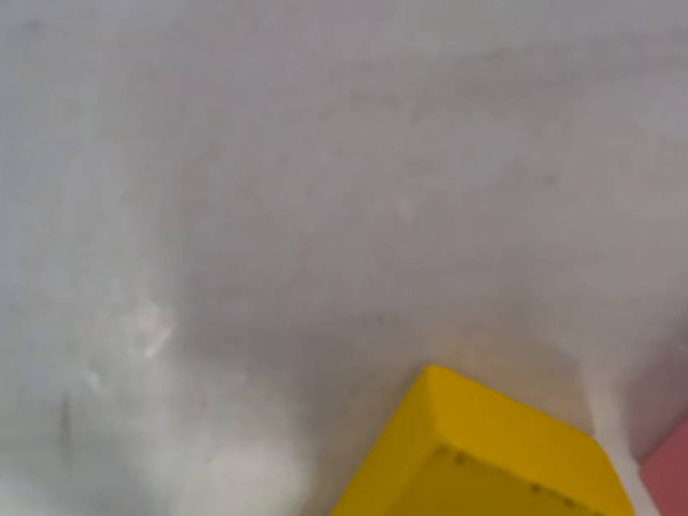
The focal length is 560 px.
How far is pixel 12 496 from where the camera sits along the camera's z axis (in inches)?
3.45

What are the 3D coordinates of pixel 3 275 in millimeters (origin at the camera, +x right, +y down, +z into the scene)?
(-43, 2, 71)

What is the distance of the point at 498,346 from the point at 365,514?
0.027 metres

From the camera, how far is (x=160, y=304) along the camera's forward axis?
7.2 centimetres

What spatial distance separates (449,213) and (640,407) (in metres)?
0.040

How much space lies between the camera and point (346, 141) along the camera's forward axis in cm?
6.3

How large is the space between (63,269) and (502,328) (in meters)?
0.056

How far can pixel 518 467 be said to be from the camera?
0.065 m

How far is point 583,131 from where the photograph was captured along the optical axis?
0.201ft

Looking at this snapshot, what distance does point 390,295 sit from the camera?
0.071 m

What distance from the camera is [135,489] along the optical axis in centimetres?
8.6

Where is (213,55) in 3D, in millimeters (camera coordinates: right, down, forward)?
(-14, -20, 60)

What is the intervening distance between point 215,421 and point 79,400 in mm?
19

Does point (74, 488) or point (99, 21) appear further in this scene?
point (74, 488)

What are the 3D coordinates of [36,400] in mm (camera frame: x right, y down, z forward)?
(-43, 19, 80)

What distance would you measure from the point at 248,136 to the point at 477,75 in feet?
0.084

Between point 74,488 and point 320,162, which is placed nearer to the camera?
point 320,162

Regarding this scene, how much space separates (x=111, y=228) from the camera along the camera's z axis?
2.69 inches

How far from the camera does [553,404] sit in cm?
7.7
